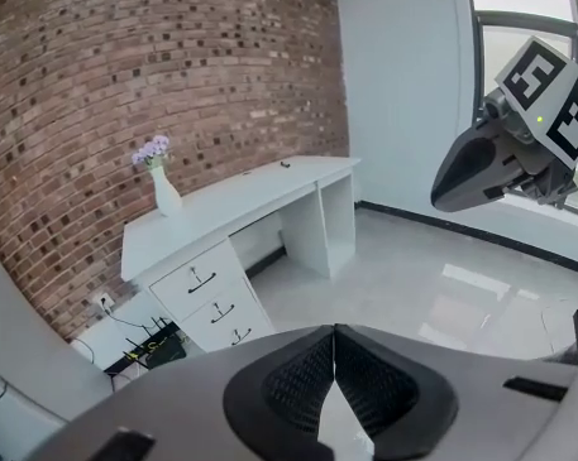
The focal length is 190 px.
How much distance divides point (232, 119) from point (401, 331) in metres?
1.59

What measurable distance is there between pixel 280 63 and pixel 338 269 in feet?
5.16

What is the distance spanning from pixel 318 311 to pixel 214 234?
2.549 feet

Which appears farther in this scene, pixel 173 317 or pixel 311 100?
pixel 311 100

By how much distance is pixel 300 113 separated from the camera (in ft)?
4.57

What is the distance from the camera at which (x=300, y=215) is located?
1.21 m

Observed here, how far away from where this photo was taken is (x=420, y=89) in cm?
110.0

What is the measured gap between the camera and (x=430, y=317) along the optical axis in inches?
32.89

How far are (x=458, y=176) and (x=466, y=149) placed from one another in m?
0.03

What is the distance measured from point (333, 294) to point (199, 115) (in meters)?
1.35

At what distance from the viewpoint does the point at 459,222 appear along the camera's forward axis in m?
1.31

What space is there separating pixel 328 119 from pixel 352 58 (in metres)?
0.67

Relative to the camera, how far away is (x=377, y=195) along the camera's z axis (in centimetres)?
190.5

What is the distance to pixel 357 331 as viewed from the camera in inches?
3.53

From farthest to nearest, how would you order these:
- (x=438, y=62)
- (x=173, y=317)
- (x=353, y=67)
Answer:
(x=353, y=67), (x=438, y=62), (x=173, y=317)

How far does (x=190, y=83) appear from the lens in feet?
2.96

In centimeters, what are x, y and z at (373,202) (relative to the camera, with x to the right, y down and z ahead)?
(93.5, -31.6, 198.2)

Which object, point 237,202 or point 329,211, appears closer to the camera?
point 237,202

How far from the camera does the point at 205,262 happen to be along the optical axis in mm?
686

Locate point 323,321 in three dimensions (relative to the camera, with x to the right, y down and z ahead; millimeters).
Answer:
(180, 528, 1037)

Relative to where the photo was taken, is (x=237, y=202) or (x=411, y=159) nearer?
(x=237, y=202)

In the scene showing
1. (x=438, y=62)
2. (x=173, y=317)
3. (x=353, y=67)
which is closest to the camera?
(x=173, y=317)

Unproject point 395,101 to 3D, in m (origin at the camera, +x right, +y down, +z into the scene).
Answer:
(0.870, -1.148, 1.306)
